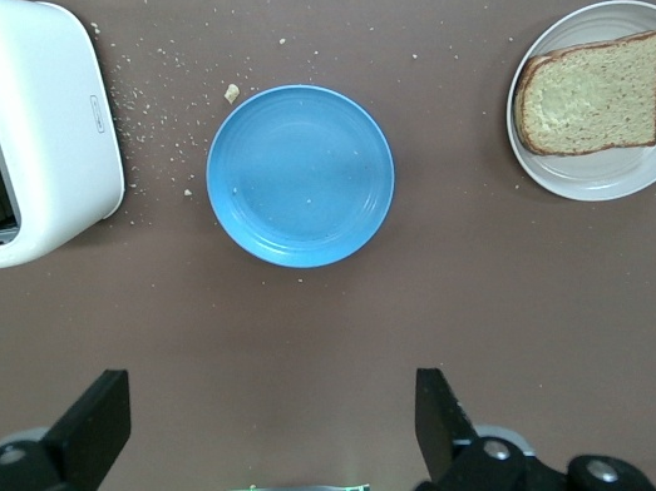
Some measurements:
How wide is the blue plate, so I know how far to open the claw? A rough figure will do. 20 cm
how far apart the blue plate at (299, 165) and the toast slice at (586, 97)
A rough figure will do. 30 cm
